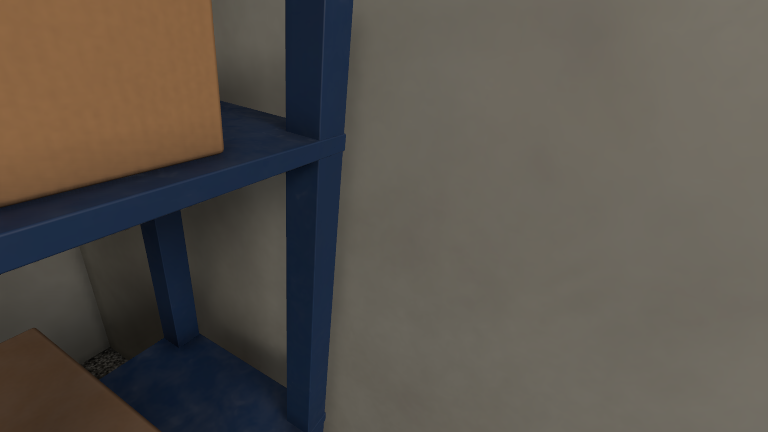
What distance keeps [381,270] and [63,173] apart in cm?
53.4

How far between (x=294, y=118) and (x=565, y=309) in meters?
0.495

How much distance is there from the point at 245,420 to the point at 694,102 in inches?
35.20

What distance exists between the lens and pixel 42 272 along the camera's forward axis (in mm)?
1329

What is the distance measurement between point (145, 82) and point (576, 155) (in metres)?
0.489

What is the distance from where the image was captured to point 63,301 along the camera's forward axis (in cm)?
142.2

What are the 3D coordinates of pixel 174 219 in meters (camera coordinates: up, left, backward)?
(-0.007, 0.435, -0.744)

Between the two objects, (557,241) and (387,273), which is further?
(387,273)

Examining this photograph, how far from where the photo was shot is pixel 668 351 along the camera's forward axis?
51.5 centimetres

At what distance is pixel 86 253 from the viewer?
55.15 inches

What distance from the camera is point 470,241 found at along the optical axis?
0.602 metres

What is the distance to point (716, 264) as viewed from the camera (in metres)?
0.452

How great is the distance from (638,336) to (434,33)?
53.2cm

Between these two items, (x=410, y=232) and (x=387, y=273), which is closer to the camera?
(x=410, y=232)

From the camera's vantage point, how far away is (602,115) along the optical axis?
45.3 centimetres

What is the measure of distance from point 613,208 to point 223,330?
1.077 metres

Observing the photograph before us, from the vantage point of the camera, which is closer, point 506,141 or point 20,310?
point 506,141

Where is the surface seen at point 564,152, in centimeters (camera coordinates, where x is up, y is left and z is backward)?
(8.6, -24.6, -48.8)

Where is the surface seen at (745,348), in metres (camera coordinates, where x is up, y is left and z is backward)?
(-0.173, -0.472, -0.469)

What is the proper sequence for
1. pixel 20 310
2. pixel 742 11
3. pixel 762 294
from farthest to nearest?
pixel 20 310 → pixel 762 294 → pixel 742 11

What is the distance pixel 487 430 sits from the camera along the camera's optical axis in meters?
0.733

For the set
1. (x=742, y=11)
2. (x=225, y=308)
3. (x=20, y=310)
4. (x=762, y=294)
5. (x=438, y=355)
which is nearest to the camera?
(x=742, y=11)

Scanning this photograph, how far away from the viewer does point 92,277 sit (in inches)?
57.44
